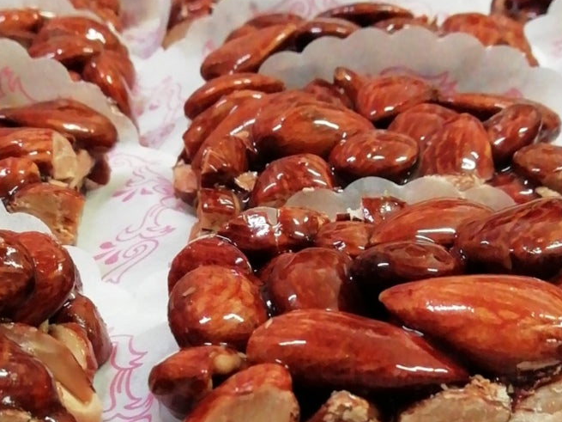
Which has more distance from the camera: pixel (303, 415) or the paper liner near (309, 1)? Format: JSON Answer: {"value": "paper liner near (309, 1)"}
What distance separates the whole almond near (349, 353) from the camera in millimetres? Format: JSON Answer: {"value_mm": 183}
How far away from the viewer does pixel (556, 158) sit in millimetres? Format: JSON Answer: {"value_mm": 218}
how far away is the whole almond near (349, 353) from the paper liner near (309, 1)
I need it in millimetres. Format: JSON Answer: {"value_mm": 114}
How far back from the lens is pixel (445, 300) in millimetres? Format: JSON Answer: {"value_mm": 185}
distance camera pixel (451, 164)
I need it in millimetres. Format: JSON Answer: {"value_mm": 222}
How far do you reckon pixel (556, 158) is from pixel (303, 415) in millimetres? Format: JSON Answer: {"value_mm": 57}
